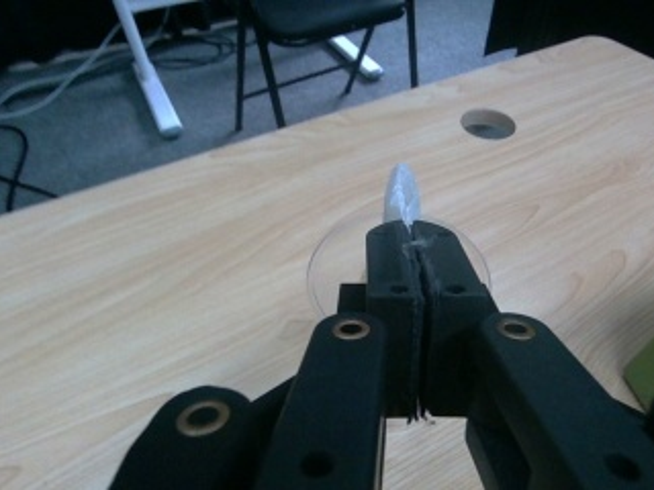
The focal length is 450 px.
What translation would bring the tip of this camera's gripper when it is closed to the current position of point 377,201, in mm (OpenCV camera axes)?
(19, -41, 221)

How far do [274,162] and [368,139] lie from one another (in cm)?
8.4

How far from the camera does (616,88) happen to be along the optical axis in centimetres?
42.2

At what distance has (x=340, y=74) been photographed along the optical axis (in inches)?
63.68

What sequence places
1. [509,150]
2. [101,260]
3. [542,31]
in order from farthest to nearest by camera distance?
[542,31] → [509,150] → [101,260]

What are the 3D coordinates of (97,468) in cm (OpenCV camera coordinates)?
(-10.9, 10.7, 22.1)

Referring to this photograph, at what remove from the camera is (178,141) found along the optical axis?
144.0 centimetres

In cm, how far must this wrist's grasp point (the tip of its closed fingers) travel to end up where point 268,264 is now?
19.5

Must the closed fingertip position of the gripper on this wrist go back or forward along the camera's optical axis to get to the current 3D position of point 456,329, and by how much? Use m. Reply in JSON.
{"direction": "back", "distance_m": 0.033}

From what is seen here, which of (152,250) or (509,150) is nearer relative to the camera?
(152,250)

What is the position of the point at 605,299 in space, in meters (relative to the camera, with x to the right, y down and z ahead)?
(0.174, 0.034, 0.261)

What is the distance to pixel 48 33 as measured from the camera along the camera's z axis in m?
1.750

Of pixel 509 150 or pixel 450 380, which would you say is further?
pixel 509 150

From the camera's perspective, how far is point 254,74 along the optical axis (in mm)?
1653

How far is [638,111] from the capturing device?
39.5 centimetres

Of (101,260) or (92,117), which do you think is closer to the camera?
(101,260)

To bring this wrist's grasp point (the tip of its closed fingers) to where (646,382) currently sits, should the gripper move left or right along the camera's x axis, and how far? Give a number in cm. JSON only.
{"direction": "right", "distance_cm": 14.1}

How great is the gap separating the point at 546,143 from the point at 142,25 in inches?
73.96

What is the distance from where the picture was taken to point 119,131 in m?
1.504

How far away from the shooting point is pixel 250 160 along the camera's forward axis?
0.376m

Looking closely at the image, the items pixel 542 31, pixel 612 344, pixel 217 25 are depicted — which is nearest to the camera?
pixel 612 344

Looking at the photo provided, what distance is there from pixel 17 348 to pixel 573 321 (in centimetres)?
32.5

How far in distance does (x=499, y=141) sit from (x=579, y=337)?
7.61 inches

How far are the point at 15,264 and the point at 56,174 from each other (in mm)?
1238

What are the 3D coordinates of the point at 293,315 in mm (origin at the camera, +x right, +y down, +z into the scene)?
(-20, 42, 270)

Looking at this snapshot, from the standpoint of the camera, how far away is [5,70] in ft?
5.833

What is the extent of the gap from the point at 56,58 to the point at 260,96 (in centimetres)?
89.4
